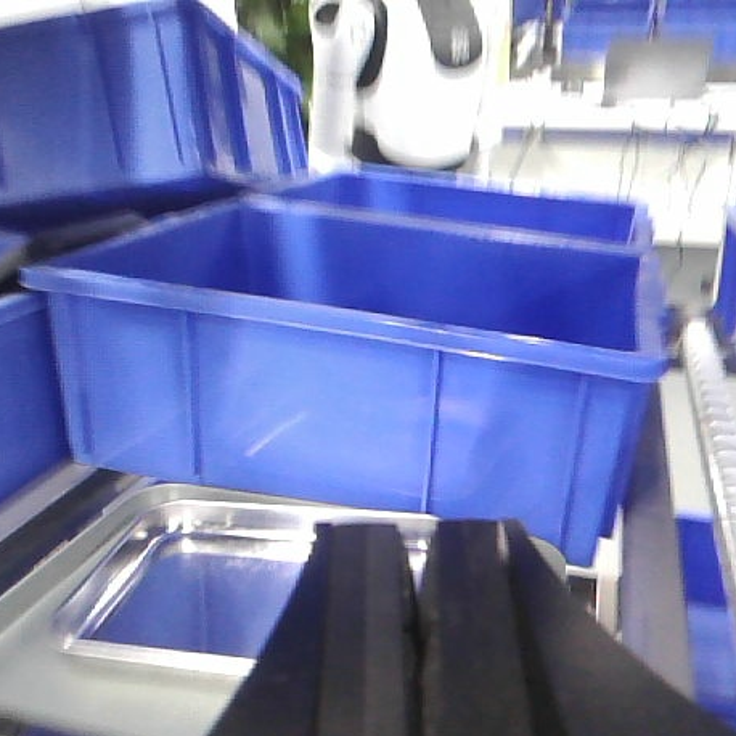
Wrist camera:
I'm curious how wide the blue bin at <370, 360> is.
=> 0.455 m
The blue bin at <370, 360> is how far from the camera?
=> 0.568 m
